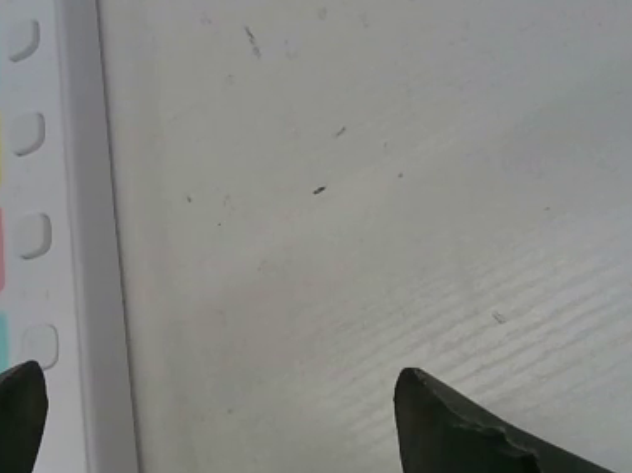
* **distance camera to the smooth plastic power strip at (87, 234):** 0.231 m
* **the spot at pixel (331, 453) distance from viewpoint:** 0.205 m
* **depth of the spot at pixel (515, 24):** 0.228 m
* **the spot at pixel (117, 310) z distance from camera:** 0.235 m
